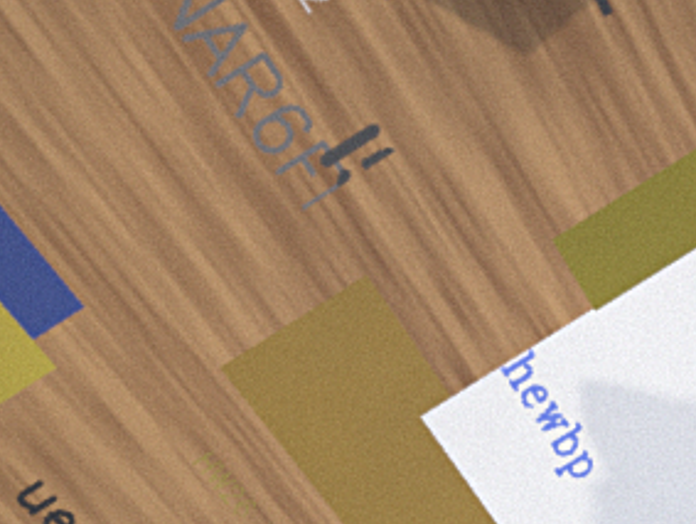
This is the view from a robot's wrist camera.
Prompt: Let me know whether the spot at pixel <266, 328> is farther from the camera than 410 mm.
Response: No.

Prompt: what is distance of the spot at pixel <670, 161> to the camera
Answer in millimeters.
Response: 208 mm.

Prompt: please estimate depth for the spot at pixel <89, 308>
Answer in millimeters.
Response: 206 mm.

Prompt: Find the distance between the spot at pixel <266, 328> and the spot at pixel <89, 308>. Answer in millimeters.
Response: 32 mm.

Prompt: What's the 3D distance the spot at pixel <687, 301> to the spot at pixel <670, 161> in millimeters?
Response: 30 mm.

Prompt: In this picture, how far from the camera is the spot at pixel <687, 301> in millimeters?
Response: 220 mm.

